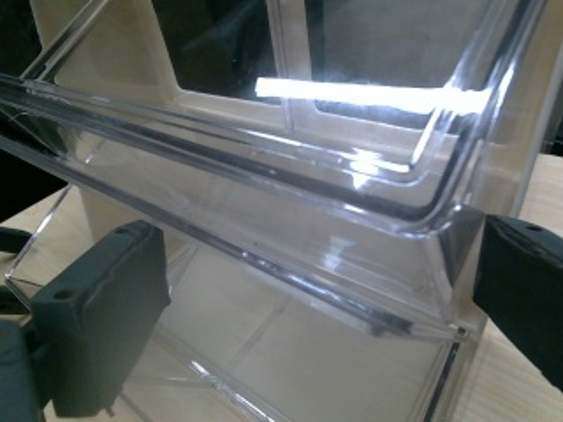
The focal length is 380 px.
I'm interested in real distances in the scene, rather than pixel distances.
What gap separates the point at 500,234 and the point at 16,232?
456mm

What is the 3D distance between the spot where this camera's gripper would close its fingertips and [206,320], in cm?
21.3

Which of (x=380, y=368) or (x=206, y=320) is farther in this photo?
(x=206, y=320)

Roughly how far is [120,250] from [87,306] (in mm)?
16

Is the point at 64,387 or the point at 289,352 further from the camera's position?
the point at 289,352

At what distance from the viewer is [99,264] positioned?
0.241 ft

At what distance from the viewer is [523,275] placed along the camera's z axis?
80 mm

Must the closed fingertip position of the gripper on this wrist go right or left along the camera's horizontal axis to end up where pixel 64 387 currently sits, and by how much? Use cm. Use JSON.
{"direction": "left", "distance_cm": 4.9}

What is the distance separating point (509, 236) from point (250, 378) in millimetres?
214

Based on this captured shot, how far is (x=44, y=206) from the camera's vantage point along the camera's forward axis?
0.469 metres

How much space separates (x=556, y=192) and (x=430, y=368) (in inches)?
9.02

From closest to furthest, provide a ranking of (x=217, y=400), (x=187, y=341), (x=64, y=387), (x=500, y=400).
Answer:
(x=64, y=387) < (x=500, y=400) < (x=217, y=400) < (x=187, y=341)

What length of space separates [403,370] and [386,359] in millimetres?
13

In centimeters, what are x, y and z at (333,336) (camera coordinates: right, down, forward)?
(3.7, 8.9, 26.9)

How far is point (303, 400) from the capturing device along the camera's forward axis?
0.238 meters

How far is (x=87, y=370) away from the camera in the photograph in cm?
6.6

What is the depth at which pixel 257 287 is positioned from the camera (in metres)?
0.316

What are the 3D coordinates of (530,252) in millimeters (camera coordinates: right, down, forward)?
(52, 9, 78)

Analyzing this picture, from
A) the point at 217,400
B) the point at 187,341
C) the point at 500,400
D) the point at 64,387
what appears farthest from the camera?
the point at 187,341

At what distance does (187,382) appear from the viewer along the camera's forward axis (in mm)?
261

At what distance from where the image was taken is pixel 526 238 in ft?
0.265

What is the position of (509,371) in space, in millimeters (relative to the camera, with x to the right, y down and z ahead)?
(141, 99, 232)

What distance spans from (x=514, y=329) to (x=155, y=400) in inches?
9.49

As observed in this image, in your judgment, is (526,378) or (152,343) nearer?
(526,378)

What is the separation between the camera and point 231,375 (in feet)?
0.852

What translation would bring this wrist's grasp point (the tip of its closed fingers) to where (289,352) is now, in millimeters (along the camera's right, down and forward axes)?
(-5, 92, 153)
